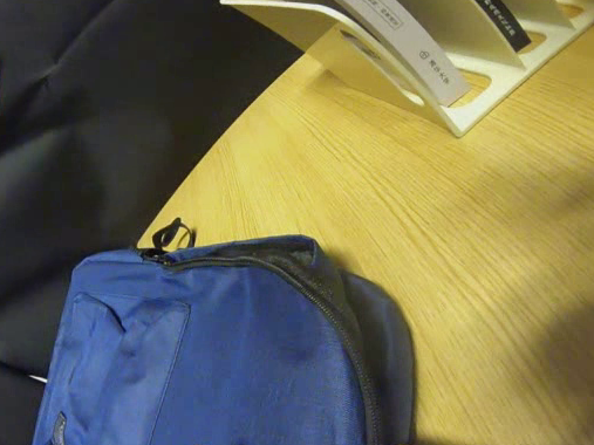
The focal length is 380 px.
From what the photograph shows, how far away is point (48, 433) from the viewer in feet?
0.917

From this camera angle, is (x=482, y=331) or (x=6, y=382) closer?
(x=482, y=331)

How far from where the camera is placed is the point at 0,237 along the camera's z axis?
1.767 ft

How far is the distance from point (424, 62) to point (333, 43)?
0.226 ft

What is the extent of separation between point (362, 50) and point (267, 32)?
0.379 meters

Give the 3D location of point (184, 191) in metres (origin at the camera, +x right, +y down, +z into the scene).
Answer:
(-0.193, -0.067, 0.634)

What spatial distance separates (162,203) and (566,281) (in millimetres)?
674

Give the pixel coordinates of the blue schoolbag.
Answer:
(229,399)

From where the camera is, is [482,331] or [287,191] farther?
[287,191]

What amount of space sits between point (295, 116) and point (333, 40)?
22.1cm

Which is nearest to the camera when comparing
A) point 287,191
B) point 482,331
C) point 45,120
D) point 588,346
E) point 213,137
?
point 588,346

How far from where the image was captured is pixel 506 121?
21.9 cm

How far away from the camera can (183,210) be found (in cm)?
59.2

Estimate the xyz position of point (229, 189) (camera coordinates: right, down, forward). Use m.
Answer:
(-0.090, -0.053, 0.498)

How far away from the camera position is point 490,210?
0.657 ft

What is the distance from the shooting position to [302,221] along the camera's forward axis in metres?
0.331

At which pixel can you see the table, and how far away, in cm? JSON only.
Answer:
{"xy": [592, 259], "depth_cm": 14.1}

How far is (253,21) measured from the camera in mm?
506

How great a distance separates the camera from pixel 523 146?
0.202 meters
